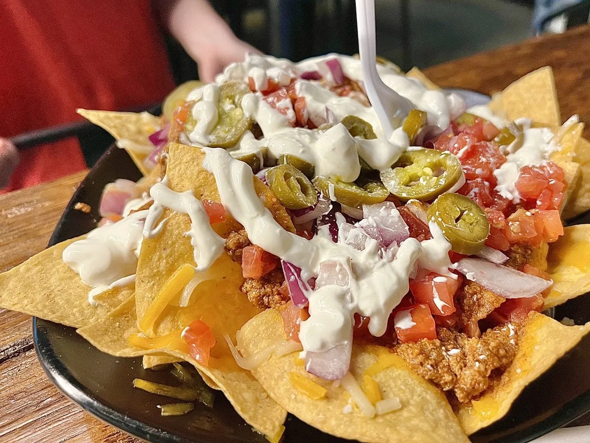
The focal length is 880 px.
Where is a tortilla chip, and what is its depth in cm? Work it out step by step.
Pixel: (523, 368)
Edges: (465, 431), (589, 322)
Apparent size = sqrt((589 - 465)^2 + (431 - 322)^2) = 165 px
Physical size ≈ 5.4 cm
Depth = focal length * physical size / apparent size = 880 * 5.4 / 165 = 28.8 cm
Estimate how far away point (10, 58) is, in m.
0.485
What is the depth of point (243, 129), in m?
0.366
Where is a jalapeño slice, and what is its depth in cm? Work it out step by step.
Pixel: (422, 174)
Edges: (382, 181), (462, 167)
Apparent size = sqrt((462 - 382)^2 + (181 - 167)^2) = 81 px
Physical size ≈ 3.1 cm
Depth = focal length * physical size / apparent size = 880 * 3.1 / 81 = 33.7 cm
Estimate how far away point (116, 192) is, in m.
0.385
